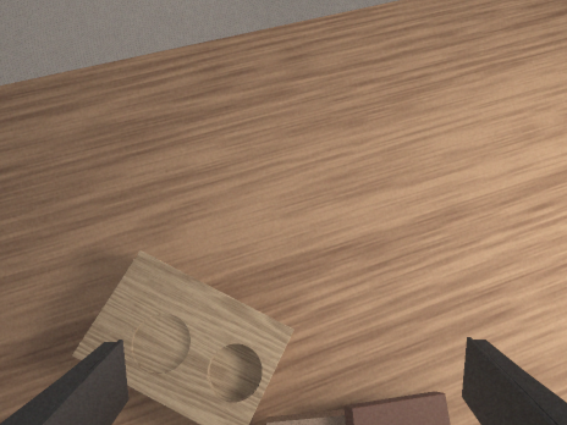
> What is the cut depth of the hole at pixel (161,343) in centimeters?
0.3
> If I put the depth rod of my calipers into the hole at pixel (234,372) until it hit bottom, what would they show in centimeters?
1.4
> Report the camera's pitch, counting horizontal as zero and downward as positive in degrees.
72
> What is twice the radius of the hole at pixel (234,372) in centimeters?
4.4
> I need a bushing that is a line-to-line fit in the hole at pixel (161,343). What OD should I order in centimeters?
4.7
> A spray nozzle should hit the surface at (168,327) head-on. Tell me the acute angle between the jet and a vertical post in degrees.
0
